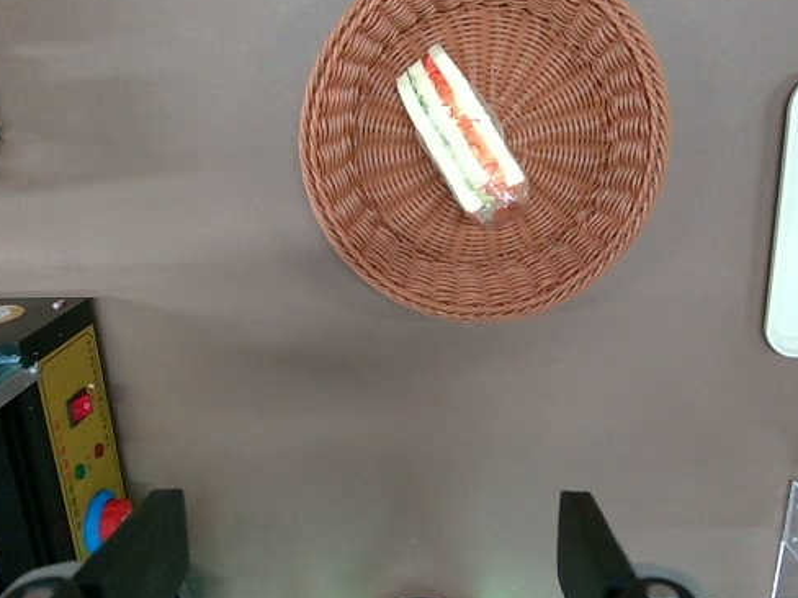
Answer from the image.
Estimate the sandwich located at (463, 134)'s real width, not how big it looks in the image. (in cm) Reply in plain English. A grasp on the sandwich located at (463, 134) requires a jaw opening of about 5.2 centimeters.
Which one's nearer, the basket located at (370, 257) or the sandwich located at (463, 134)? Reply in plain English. Checking the basket located at (370, 257) against the sandwich located at (463, 134), the one with less depth is the sandwich.
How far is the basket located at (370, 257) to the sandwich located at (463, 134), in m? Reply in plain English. From the basket located at (370, 257) to the sandwich located at (463, 134) it is 0.138 meters.
